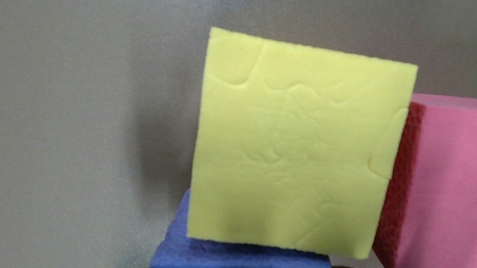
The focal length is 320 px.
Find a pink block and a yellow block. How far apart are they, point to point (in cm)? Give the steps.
Pink block: pixel (455, 222), depth ~ 10.2 cm
Yellow block: pixel (301, 122), depth ~ 8.5 cm
Gap in the image plane ~ 6.1 cm
Depth gap = 10.2 - 8.5 = 1.7 cm
Straight-line distance = sqrt(gap in the image plane**2 + depth gap**2) = sqrt(6.1**2 + 1.7**2) = 6.3 cm
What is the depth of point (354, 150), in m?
0.088
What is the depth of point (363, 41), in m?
0.148
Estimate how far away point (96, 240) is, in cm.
15.9
